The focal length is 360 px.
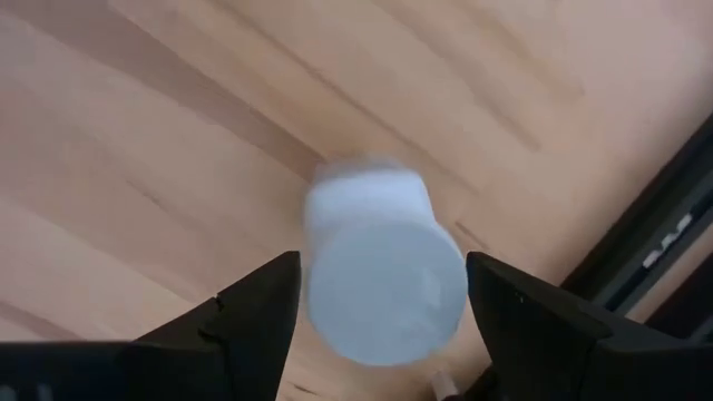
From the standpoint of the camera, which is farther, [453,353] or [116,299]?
[453,353]

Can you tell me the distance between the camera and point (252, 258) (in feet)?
0.557

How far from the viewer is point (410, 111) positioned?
16.0cm

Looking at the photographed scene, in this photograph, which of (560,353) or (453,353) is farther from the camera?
(453,353)

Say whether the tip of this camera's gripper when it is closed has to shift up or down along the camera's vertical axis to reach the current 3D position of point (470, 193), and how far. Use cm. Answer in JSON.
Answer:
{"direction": "up", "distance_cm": 2.4}

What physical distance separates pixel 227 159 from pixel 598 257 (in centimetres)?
18.2

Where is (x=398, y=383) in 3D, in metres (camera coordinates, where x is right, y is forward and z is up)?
(0.023, 0.191, -0.095)

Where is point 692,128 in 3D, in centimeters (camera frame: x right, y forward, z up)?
(16.2, 17.2, 3.6)

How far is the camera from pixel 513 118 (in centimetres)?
16.5

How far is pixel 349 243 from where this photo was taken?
0.085 metres

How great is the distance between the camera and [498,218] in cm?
17.5

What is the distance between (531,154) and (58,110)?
0.681 ft

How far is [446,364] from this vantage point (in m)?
0.191

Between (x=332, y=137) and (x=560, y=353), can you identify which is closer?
(x=560, y=353)

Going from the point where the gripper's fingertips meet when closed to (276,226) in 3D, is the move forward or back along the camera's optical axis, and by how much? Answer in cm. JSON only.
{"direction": "forward", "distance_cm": 5.8}

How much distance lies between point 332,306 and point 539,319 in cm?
4.5

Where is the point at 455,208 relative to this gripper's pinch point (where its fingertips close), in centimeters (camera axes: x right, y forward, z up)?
(3.7, 6.3, 1.6)

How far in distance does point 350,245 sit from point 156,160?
0.375 ft

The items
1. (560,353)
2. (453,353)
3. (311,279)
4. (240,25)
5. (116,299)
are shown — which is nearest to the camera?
(560,353)

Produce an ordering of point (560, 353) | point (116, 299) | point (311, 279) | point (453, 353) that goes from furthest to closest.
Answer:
point (453, 353) → point (116, 299) → point (311, 279) → point (560, 353)

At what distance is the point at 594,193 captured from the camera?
176 millimetres

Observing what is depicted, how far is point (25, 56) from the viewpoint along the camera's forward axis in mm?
144

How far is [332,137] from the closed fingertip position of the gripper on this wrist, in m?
0.073

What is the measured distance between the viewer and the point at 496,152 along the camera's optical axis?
0.167 m

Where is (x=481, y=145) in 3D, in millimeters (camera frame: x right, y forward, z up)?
(58, 166, 27)

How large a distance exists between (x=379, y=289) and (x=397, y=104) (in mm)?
97

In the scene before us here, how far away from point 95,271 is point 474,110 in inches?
7.39
